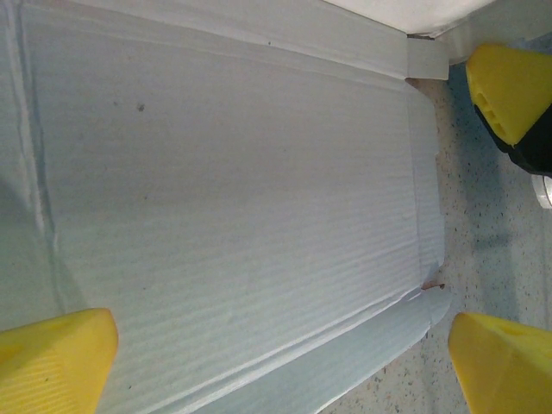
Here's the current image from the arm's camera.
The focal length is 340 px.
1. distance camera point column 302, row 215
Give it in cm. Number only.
14.9
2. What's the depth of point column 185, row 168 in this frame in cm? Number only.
11.5
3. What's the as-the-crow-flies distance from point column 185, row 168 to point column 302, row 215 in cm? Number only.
5.7
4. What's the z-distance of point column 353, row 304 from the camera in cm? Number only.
16.9
